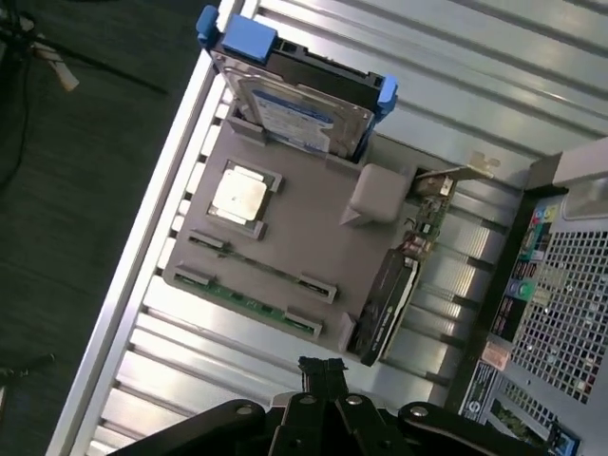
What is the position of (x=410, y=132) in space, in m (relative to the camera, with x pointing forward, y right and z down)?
(0.367, 0.106, -0.098)

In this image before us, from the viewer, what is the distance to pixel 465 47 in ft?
1.211

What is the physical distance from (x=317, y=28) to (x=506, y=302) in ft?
1.046

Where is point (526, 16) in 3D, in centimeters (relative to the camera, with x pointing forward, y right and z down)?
(36.8, 22.3, -21.5)

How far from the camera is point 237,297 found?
34.5cm

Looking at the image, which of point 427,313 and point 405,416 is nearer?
point 405,416

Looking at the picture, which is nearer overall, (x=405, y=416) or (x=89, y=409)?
(x=405, y=416)

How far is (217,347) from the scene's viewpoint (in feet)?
1.197

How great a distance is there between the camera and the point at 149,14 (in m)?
1.268

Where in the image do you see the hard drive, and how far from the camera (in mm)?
(299, 108), 248 mm

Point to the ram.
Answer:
(248, 302)

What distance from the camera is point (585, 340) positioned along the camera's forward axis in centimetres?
23.5

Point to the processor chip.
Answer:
[237, 196]

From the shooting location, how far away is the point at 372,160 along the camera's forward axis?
0.360 meters

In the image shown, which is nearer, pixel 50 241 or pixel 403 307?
pixel 403 307

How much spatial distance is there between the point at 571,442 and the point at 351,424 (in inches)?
7.90

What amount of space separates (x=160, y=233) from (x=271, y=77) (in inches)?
8.48

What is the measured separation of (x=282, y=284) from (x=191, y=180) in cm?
13.7

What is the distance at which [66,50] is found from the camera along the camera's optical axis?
46.04 inches

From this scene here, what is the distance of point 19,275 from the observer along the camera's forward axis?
123.8 centimetres
